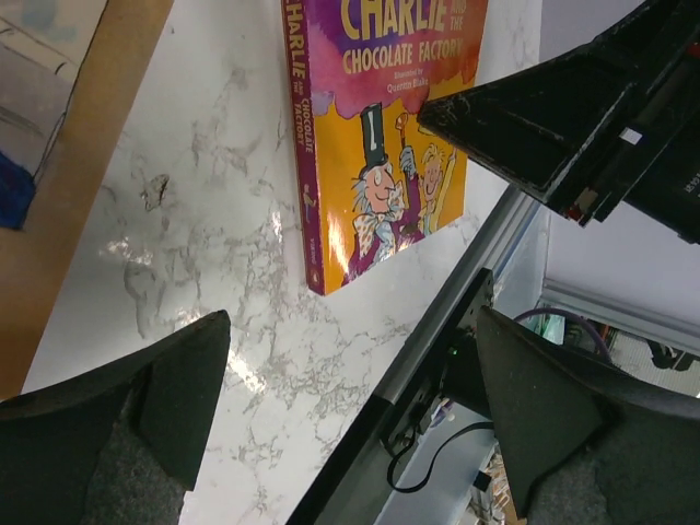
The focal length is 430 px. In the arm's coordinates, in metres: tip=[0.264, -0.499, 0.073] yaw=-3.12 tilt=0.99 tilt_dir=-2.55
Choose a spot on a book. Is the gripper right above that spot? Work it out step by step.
Book: at (383, 183)
Where the gripper would land: (244, 274)
Gap right in the picture ≈ 0.077 m
Gap up in the picture ≈ 0.027 m
Picture right, in the arm's axes = (cos(yaw), sin(yaw)) = (cos(-3.12), sin(-3.12)) = (-1.000, -0.022)
Picture up, in the arm's axes = (-sin(yaw), cos(yaw)) = (0.022, -1.000)
Move = gap right × picture right + gap up × picture up = 0.077 × (-1.000, -0.022) + 0.027 × (0.022, -1.000) = (-0.076, -0.029) m
New position = tip + move = (0.264, -0.499) + (-0.076, -0.029) = (0.188, -0.528) m
Distance to move = √((-0.076)² + (-0.029)²) = 0.081 m
Lined up (within 0.02 m)? 0.081 ≥ 0.02, so no
